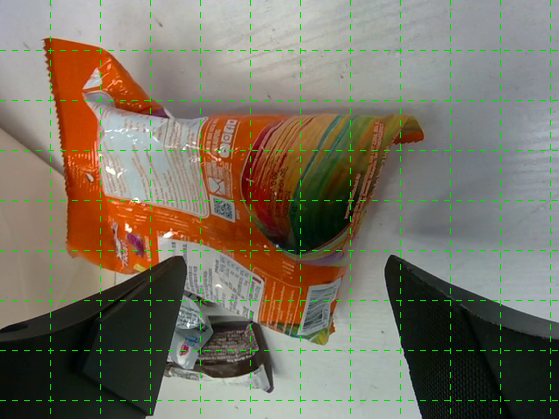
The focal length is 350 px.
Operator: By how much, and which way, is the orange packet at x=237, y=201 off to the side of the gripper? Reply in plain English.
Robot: Should be 19 mm left.
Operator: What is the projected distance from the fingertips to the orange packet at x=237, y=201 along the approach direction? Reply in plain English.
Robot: 12 mm along the approach axis.
